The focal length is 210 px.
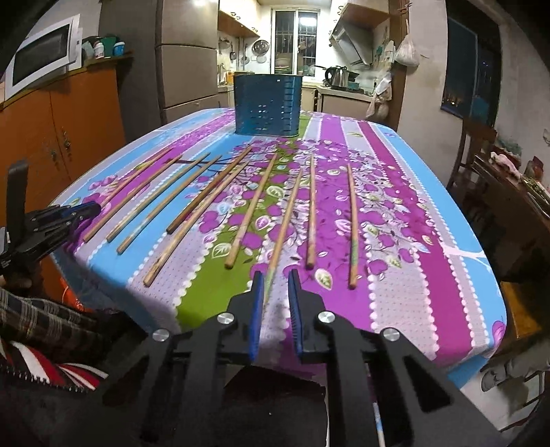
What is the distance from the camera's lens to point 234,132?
46.0 cm

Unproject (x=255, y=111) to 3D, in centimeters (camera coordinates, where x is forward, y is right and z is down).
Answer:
(40.2, -4.5, -24.8)

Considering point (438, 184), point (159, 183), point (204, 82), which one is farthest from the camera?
point (204, 82)

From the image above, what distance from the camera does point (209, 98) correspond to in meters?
1.130

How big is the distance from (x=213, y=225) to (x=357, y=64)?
8.968ft

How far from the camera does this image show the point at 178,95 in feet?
2.802

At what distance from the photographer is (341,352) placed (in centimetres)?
5.8

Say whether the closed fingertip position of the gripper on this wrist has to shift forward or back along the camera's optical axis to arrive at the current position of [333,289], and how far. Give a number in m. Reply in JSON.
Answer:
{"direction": "forward", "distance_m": 0.027}

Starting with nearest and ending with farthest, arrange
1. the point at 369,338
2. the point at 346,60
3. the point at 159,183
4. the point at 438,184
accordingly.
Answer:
the point at 369,338 → the point at 159,183 → the point at 438,184 → the point at 346,60

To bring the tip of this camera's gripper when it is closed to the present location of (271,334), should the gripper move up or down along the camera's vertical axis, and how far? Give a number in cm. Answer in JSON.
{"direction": "down", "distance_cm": 3.5}

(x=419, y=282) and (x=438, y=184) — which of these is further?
(x=438, y=184)

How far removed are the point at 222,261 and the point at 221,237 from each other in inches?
1.19

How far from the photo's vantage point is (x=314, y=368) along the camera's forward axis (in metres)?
0.115

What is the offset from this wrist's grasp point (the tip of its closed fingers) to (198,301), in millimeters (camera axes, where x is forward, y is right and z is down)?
(14, -59, 19)

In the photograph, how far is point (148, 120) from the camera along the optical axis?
85.6 cm

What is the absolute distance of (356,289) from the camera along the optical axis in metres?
0.156

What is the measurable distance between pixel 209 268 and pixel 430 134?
71.31 inches

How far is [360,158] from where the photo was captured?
35.6cm

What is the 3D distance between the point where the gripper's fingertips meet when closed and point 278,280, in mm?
33

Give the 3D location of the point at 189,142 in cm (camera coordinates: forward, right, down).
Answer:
(41.5, -19.3, -18.9)

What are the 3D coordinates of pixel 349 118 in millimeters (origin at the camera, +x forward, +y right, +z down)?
(674, 271, -405)

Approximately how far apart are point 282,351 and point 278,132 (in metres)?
0.418

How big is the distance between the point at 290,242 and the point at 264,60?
3707 millimetres

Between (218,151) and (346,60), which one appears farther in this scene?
(346,60)

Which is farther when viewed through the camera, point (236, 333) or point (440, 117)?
point (440, 117)

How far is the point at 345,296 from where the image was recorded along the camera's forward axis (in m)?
0.150

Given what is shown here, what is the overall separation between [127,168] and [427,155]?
1.885m
